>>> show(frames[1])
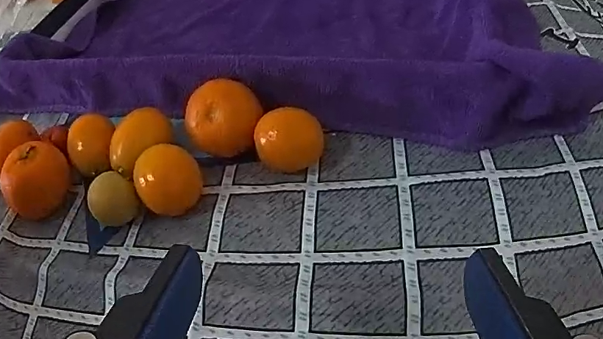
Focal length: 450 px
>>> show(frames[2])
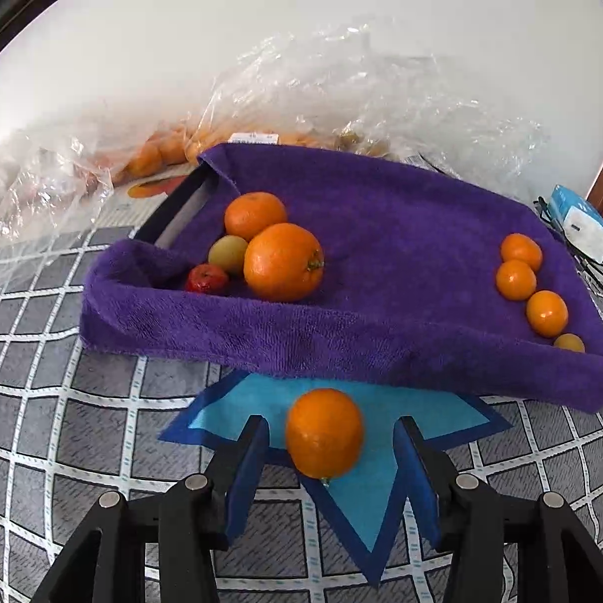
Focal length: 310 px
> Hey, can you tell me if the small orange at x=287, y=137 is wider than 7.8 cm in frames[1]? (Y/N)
N
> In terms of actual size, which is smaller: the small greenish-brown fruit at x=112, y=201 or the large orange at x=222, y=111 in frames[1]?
the small greenish-brown fruit
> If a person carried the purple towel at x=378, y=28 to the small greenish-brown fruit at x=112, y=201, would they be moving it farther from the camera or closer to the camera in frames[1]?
closer
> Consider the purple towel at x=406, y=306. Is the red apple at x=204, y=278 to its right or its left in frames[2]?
left
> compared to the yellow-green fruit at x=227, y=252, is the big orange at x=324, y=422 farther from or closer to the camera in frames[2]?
closer
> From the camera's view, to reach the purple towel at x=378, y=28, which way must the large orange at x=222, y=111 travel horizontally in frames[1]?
right
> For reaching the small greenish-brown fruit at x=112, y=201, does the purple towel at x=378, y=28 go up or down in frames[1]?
down
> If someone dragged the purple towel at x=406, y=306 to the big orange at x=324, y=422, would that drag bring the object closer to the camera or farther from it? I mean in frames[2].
closer
